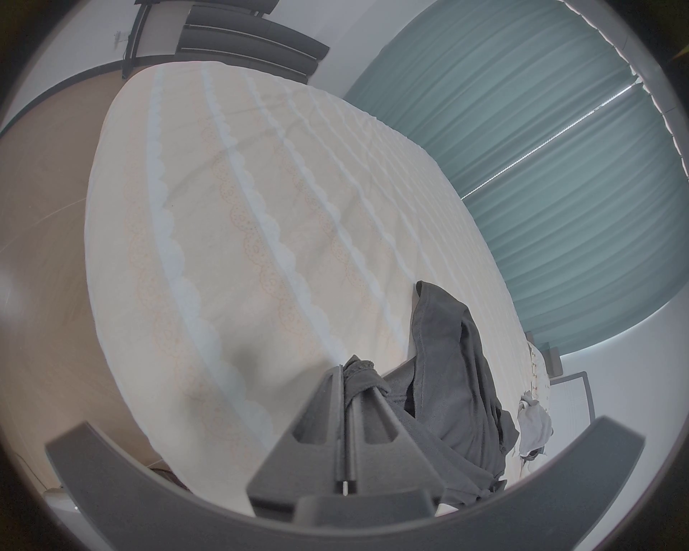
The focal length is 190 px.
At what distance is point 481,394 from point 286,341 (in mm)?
326

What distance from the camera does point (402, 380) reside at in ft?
0.520

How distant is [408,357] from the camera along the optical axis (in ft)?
0.597

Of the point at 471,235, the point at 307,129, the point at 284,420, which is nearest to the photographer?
the point at 284,420

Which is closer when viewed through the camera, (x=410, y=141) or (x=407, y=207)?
(x=407, y=207)

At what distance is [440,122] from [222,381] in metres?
1.913

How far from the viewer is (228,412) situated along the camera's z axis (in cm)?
8.2

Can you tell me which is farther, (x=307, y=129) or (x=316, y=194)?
(x=307, y=129)

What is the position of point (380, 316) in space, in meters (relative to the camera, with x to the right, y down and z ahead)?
(0.037, 0.042, 0.183)

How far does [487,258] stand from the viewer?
30.93 inches

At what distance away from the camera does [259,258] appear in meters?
0.131

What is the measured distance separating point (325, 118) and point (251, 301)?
372 millimetres

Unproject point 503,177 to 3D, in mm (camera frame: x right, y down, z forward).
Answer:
(1193, -735, 1026)

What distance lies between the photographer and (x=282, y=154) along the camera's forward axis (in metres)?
0.187

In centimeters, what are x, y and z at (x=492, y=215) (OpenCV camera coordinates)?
(116.8, -47.1, 118.3)

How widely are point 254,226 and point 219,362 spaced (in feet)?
0.332

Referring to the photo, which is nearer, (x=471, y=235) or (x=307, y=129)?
(x=307, y=129)

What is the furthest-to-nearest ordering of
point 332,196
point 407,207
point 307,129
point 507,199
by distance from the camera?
point 507,199 > point 407,207 > point 307,129 > point 332,196

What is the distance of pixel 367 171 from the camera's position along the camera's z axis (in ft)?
0.969

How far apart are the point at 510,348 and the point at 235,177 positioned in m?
0.880

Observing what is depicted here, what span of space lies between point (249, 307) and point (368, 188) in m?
0.240

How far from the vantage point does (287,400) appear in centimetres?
10.5

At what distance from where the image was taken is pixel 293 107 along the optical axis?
24.5 centimetres
